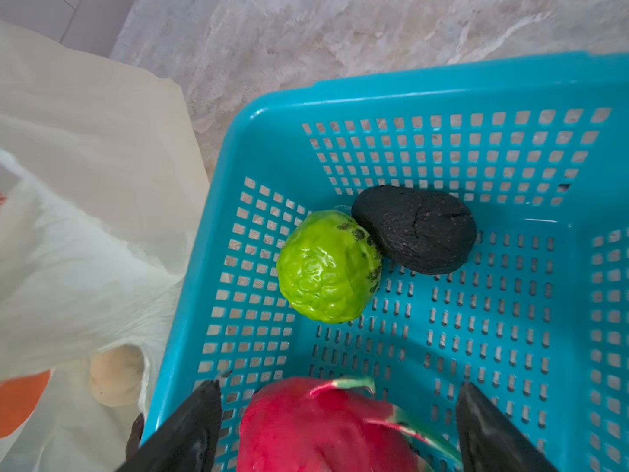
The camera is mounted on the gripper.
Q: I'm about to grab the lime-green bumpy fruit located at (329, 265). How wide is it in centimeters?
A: 7.0 centimeters
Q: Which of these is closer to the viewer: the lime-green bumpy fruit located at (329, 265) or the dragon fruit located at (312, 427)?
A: the dragon fruit
